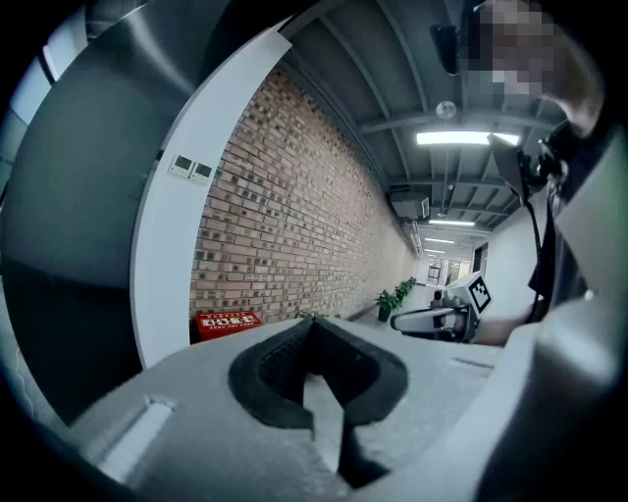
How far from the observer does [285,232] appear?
117.1 cm

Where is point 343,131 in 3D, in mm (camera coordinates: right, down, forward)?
(397, -1511, 1604)

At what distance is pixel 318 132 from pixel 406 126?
1.32 meters

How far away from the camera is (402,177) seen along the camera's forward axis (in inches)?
100.39

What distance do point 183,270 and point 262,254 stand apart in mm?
546

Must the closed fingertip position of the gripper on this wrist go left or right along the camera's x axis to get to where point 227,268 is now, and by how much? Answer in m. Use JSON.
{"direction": "left", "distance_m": 0.554}

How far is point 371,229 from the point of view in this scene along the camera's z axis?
256.2cm

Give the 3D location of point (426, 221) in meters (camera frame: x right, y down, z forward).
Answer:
(3.155, -0.765, 3.513)

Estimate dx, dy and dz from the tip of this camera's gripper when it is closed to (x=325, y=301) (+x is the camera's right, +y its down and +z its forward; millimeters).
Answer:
(139, 594, 1627)

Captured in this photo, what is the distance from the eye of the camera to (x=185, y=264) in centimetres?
56.1

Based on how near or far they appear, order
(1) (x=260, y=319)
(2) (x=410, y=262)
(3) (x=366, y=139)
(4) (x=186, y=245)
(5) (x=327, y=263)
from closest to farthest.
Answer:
(4) (x=186, y=245) → (1) (x=260, y=319) → (5) (x=327, y=263) → (3) (x=366, y=139) → (2) (x=410, y=262)

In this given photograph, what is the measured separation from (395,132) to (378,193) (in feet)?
4.04

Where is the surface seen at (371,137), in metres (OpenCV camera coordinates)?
(0.876, -1.672, 1.841)

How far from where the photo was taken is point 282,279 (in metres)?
1.21

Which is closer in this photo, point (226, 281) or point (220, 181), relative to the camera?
point (220, 181)

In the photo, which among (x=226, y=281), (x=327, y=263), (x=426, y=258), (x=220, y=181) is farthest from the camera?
(x=426, y=258)

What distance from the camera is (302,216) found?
1.29m

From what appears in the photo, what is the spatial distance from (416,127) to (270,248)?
2.39 m

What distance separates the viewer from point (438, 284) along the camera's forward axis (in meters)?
4.03

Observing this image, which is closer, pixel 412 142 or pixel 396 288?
pixel 412 142

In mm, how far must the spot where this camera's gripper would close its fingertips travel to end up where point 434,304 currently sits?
261

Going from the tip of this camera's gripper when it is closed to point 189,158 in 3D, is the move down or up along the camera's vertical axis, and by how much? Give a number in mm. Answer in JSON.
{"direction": "up", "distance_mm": 446}

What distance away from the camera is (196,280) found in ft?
2.38

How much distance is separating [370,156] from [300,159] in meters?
1.51

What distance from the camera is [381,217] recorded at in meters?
2.93

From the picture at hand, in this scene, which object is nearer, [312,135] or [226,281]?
[226,281]

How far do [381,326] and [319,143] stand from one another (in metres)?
3.12
